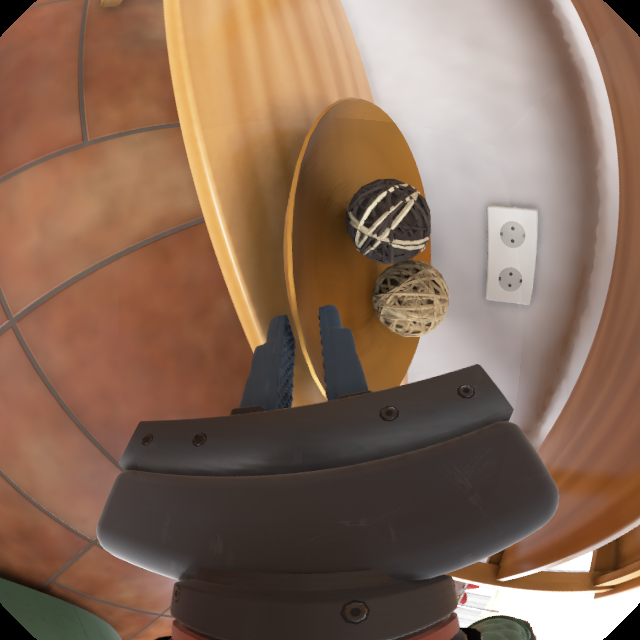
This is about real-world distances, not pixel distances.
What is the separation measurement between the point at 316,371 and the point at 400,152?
264mm

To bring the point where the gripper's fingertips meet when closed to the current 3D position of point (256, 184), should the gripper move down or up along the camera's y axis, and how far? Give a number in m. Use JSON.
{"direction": "up", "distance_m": 0.090}

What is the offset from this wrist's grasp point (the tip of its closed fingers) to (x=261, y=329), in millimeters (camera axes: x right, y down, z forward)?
(-31, 3, 16)

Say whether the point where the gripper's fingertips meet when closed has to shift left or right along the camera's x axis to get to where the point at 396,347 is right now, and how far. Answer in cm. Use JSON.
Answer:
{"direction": "right", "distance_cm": 10.6}

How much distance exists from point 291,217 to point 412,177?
0.25 meters

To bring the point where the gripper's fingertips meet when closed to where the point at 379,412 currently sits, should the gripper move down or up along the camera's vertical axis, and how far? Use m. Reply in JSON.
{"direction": "down", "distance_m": 0.019}

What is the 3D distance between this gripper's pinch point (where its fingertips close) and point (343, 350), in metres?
0.05

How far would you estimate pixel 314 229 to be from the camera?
0.19 meters

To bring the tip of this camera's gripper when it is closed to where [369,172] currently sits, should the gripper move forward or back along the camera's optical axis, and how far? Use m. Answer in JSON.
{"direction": "forward", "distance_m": 0.089}

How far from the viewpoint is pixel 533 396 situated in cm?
38.3

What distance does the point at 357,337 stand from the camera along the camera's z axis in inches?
10.46

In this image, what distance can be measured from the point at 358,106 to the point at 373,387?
26.5 centimetres

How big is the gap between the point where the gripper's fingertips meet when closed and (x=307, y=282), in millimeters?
41

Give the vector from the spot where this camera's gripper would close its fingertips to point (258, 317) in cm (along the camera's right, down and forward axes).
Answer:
(-3.2, -0.5, 1.3)

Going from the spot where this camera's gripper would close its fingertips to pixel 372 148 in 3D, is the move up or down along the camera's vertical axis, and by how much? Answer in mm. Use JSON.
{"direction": "up", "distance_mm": 183}

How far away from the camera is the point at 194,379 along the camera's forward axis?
332 millimetres

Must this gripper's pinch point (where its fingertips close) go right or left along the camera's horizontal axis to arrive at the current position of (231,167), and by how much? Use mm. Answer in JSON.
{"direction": "left", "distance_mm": 45}

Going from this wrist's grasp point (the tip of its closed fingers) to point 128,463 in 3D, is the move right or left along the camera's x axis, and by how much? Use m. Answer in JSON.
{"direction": "left", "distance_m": 0.048}

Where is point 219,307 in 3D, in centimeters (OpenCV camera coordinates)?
(-14.6, -1.8, 35.6)

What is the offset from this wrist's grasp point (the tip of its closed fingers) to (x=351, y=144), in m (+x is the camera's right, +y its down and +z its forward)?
(0.037, -0.163, 0.044)
